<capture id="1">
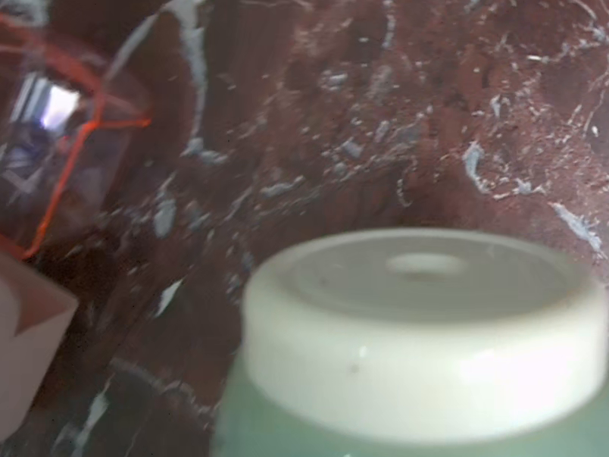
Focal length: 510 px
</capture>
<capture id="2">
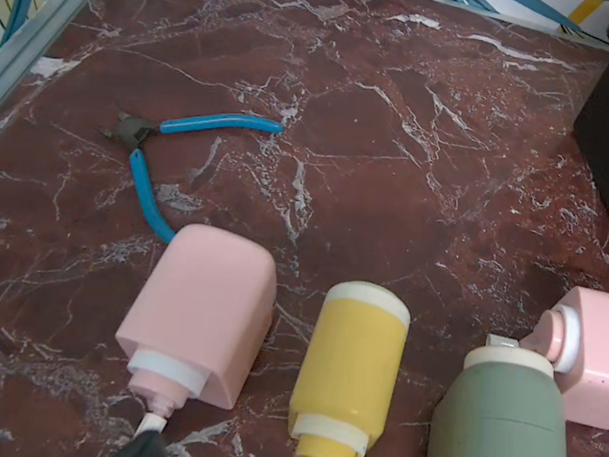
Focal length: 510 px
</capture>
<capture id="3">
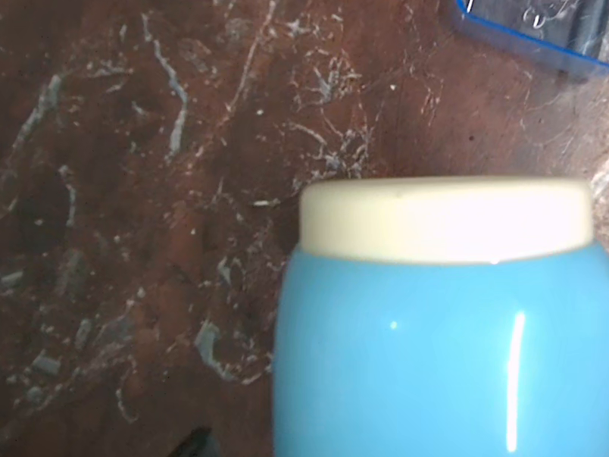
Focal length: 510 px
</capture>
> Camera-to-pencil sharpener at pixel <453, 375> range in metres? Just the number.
0.063
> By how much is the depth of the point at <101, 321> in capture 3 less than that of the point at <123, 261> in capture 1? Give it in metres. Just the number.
0.054
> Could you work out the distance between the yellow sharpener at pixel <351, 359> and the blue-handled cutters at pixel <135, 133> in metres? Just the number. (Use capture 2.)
0.240
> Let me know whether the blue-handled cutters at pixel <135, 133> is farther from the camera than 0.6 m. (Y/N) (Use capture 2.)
N
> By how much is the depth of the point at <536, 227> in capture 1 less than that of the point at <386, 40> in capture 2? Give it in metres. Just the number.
0.313
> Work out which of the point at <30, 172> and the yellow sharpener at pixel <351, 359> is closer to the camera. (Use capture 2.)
yellow sharpener at pixel <351, 359>
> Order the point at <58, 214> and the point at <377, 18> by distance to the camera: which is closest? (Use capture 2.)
point at <58, 214>
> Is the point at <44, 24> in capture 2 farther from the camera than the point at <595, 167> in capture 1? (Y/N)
Y
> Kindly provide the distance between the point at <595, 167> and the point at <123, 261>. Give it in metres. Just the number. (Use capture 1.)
0.175
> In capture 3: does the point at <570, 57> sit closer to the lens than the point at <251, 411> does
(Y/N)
Y
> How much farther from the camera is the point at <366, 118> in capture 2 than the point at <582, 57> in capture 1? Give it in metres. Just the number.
0.278
